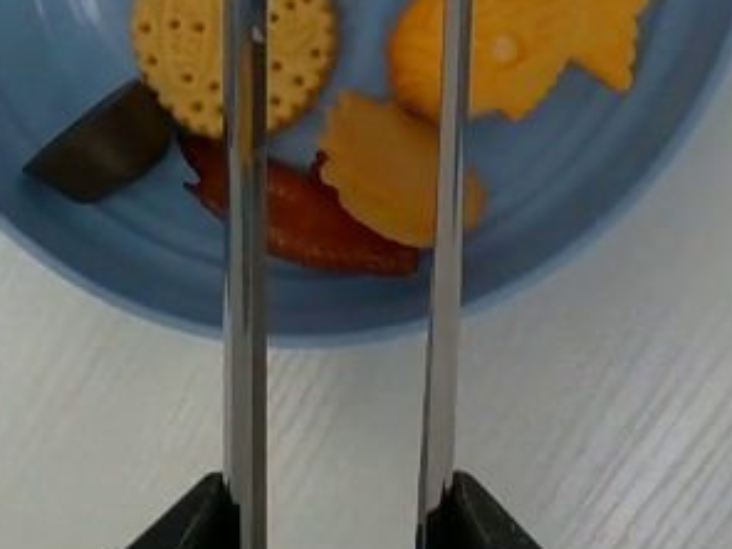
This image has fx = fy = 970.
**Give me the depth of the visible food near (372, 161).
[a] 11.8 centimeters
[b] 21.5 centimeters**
b

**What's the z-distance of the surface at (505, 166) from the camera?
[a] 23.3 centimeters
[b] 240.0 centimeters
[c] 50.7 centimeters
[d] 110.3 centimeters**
a

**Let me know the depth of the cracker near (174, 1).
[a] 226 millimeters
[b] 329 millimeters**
a

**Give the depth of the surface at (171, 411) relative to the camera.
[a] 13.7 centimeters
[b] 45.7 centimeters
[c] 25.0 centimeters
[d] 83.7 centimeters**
c

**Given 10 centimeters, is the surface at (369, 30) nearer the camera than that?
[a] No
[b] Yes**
a

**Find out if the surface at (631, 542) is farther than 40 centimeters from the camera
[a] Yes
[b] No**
b

